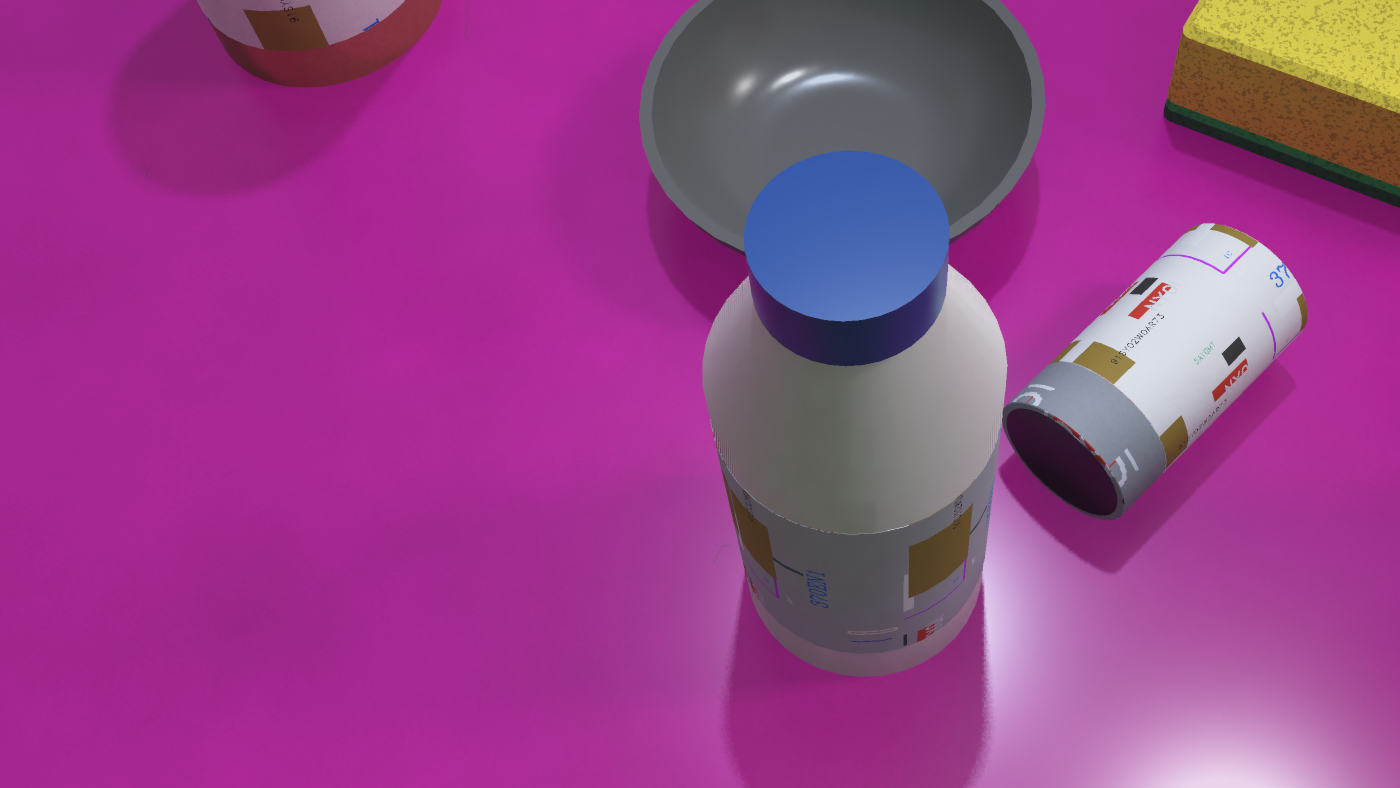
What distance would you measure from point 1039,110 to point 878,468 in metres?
0.146

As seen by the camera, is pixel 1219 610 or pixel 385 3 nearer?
pixel 1219 610

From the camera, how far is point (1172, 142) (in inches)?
15.03

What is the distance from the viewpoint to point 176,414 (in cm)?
37.7

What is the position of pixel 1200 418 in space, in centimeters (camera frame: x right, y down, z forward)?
(10.4, 0.5, 32.2)

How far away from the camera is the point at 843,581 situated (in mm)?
279

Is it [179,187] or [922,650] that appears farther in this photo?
[179,187]

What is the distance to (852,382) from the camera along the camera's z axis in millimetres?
235

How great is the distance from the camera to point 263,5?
1.292ft

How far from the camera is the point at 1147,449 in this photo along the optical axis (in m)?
0.315

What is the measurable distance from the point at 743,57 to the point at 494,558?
0.143 metres

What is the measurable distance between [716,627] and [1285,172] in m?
0.177

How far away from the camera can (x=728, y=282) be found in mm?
377

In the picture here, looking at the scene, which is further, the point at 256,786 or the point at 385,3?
the point at 385,3

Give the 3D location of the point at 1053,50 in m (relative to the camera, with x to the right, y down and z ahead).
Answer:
(0.091, -0.088, 0.399)

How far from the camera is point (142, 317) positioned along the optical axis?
1.285 ft
